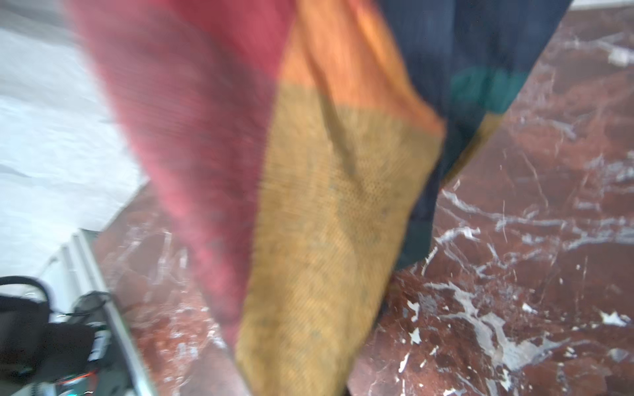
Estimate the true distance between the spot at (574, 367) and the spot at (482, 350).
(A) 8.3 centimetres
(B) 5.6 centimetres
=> B
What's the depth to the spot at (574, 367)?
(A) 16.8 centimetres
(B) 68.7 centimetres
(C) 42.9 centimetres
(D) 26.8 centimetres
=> A
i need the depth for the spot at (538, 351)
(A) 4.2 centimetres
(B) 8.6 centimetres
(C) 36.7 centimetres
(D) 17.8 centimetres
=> D
